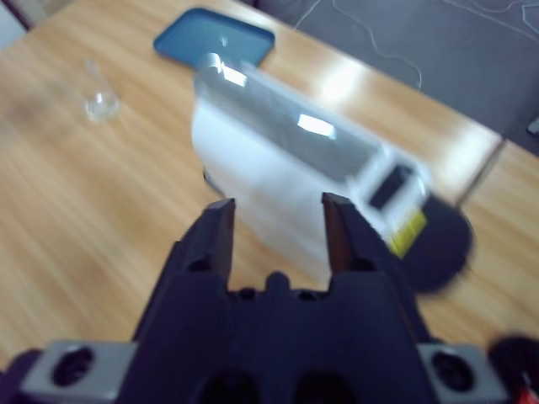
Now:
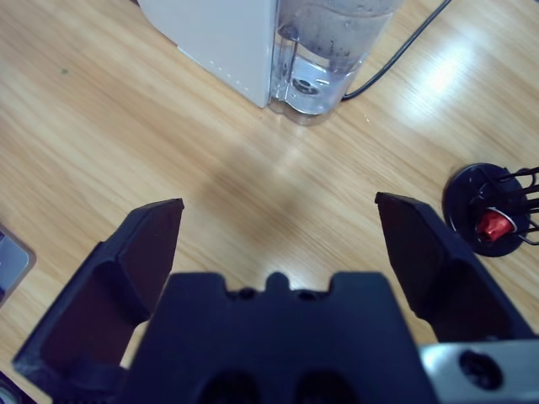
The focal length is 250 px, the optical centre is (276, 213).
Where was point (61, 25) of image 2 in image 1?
[170, 215]
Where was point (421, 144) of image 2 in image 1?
[461, 319]
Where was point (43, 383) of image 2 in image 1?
on the gripper
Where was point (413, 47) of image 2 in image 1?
hidden
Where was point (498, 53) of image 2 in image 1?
[524, 227]
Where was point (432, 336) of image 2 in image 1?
out of view
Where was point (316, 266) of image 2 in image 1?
out of view
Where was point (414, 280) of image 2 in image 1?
on the gripper
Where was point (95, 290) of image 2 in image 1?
on the gripper
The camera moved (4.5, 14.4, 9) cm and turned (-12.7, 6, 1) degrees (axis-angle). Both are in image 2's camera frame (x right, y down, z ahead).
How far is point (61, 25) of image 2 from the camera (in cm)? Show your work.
Match in image 1: (170, 215)
Lens distortion: too large to triangulate
Depth ≈ 28.5 cm
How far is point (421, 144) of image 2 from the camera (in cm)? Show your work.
Match in image 1: (461, 319)
Lens distortion: small
Corrected for the turn = (461, 319) rotated by (12.7, -6, -1) degrees = (415, 251)
Parallax in y = 251 - 144 = 107 px
Pixels from centre = 251 - 213 = 38 px
Depth = (focal length × move down - pixels from centre × move ahead) / parallax = (250 × 14.4 - 38 × 9) / 107 = (3600 - 342) / 107 = 3258 / 107 = 30.4 cm
